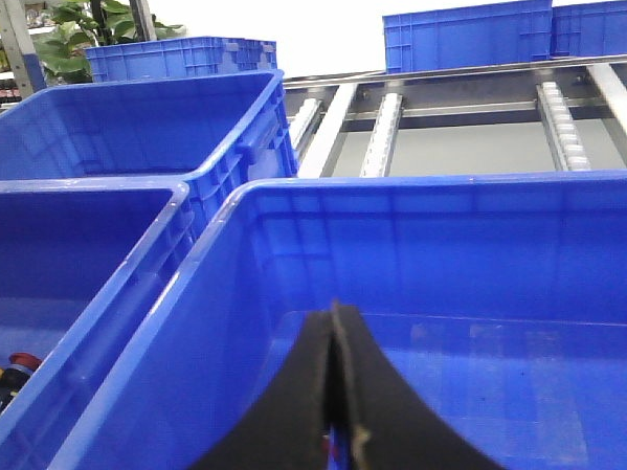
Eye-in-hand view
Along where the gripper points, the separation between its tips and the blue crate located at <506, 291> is 32.7 centimeters.
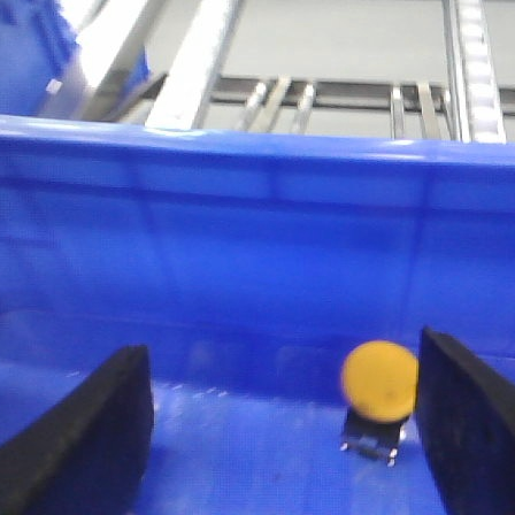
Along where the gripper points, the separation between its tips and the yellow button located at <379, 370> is 12.9 centimeters.
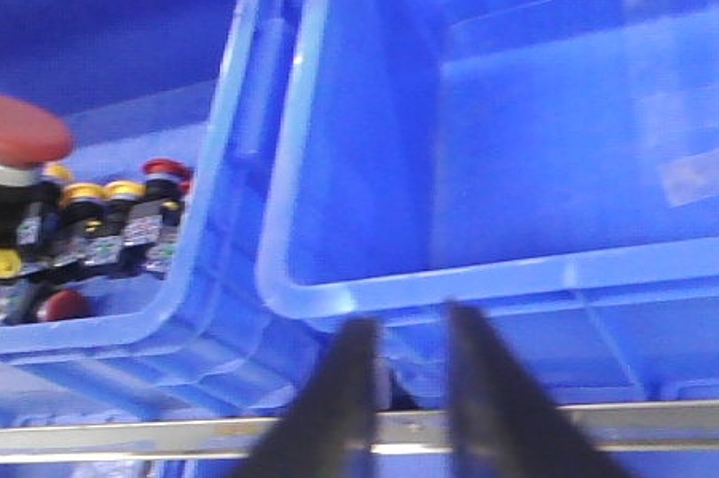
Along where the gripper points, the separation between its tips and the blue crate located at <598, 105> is 41.3 centimeters.
